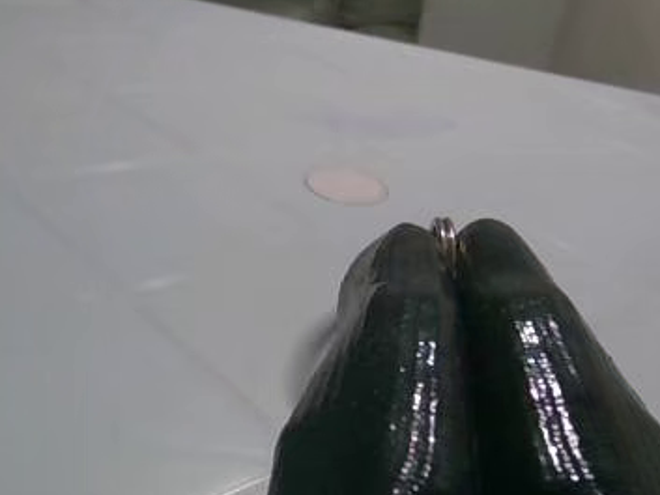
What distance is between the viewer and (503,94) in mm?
786

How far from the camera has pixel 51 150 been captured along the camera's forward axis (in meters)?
0.418

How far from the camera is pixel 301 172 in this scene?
17.43 inches

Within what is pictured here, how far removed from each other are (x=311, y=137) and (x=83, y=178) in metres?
0.158

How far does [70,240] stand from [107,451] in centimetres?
13.1

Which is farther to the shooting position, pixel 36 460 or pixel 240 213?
pixel 240 213

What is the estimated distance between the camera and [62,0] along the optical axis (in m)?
0.838

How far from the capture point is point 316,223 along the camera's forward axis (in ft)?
1.285

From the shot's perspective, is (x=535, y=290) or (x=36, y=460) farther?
(x=36, y=460)

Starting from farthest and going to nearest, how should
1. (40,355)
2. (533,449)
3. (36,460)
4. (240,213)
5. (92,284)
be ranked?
(240,213), (92,284), (40,355), (36,460), (533,449)

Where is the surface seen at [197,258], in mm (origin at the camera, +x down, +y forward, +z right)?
(5, 343, -59)

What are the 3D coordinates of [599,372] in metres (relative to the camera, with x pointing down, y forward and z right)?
(0.011, 0.067, 0.024)

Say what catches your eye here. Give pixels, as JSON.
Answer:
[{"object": "small metal ring", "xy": [442, 228]}]

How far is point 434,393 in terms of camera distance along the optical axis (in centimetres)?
6.4

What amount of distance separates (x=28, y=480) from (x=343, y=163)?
0.931 ft

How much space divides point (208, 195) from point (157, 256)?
0.070m

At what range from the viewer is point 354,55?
2.720 feet

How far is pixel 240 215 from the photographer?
385 mm
